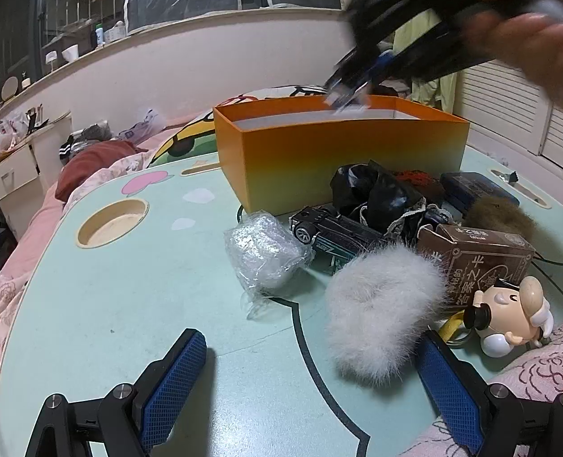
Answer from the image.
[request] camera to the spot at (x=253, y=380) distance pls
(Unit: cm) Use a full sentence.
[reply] The distance from the camera to the spot at (x=253, y=380) is 10.1 cm.
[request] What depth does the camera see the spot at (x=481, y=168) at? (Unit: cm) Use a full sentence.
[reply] The camera is separated from the spot at (x=481, y=168) by 29.4 cm.
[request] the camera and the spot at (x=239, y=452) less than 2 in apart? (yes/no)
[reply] No.
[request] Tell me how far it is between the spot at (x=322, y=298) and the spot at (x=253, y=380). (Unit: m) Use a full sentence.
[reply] As the crow flies, the spot at (x=322, y=298) to the spot at (x=253, y=380) is 0.055 m.
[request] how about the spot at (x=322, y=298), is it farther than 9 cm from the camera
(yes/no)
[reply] Yes.
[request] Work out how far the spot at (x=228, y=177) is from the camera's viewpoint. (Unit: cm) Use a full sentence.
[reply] Measured from the camera, the spot at (x=228, y=177) is 25.1 cm away.
